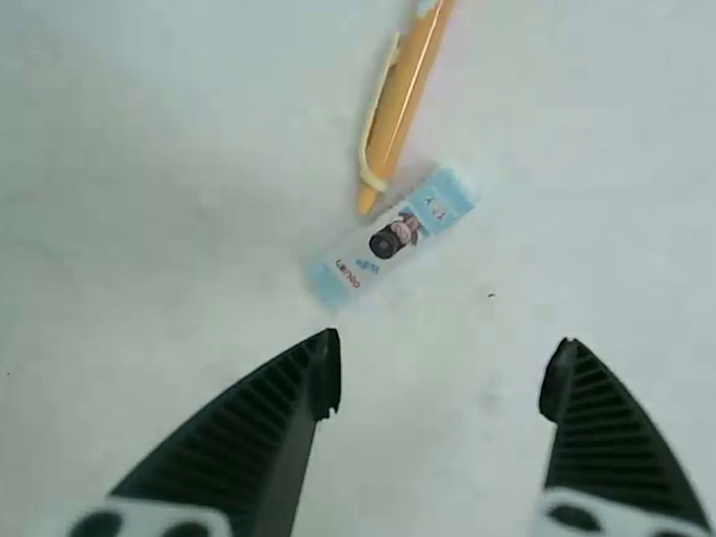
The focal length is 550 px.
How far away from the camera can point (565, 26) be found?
0.588 ft

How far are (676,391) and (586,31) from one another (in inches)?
5.56

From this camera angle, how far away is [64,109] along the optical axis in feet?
0.627

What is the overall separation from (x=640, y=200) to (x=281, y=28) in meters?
0.137

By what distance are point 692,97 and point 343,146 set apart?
4.66 inches

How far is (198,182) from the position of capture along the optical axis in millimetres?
198

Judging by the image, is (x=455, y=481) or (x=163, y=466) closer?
(x=163, y=466)

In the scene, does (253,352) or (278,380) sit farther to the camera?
(253,352)

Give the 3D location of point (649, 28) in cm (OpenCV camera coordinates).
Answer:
(9.5, -7.8, 17.9)

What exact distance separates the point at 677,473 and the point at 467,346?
130 millimetres

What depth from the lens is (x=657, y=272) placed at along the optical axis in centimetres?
20.2

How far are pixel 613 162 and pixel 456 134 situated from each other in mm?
56

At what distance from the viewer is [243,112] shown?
191mm

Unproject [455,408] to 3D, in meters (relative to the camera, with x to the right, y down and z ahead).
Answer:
(0.040, 0.057, 0.224)

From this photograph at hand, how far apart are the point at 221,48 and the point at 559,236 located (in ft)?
0.440

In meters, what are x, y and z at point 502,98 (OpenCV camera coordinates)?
(0.049, -0.058, 0.186)

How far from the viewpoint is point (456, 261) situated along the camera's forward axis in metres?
0.204

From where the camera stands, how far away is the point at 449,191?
0.625 ft

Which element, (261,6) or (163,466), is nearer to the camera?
(163,466)

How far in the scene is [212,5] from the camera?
7.10 inches

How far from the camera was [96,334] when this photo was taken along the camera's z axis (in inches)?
8.60
